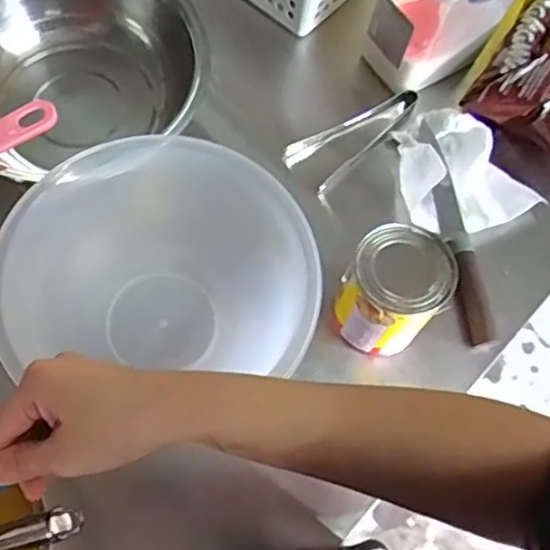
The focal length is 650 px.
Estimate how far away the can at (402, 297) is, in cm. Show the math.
Opposite edges: (426, 230), (362, 353)
Actual span: about 10.9 cm
Apparent span = sqrt((426 - 362)^2 + (353 - 230)^2) = 139 px
Depth = focal length * actual span / apparent span = 650 * 10.9 / 139 = 51.0 cm
